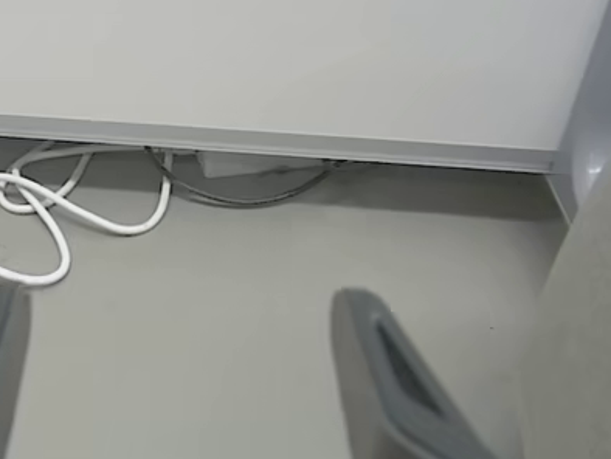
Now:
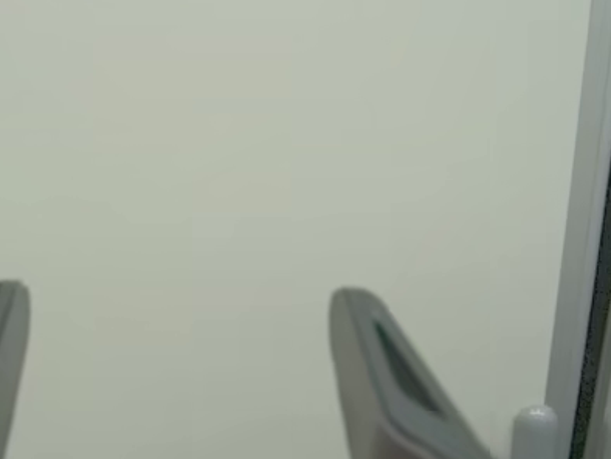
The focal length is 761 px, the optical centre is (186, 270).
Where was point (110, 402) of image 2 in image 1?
out of view
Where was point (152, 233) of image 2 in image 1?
out of view
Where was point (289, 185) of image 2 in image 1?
out of view
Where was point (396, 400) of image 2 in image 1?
on the gripper
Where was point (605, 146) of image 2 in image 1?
out of view
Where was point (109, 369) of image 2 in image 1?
out of view
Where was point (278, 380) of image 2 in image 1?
out of view
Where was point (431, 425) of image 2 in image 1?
on the gripper
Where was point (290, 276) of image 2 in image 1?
out of view
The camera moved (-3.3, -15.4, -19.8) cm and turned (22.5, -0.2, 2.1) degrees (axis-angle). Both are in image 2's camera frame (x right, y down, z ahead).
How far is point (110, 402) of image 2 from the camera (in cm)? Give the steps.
In image 1: out of view, so can't triangulate
Estimated depth ≈ 76.8 cm
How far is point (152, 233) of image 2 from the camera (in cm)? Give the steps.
In image 1: out of view, so can't triangulate
Estimated depth ≈ 70.2 cm
